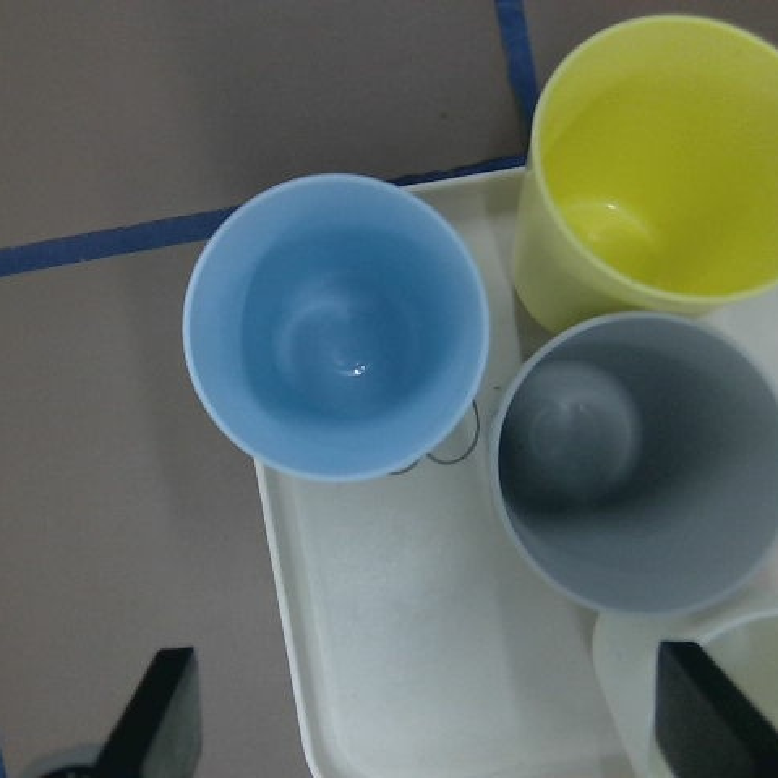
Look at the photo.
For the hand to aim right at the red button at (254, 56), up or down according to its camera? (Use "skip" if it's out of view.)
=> skip
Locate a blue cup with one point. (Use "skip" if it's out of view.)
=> (336, 326)
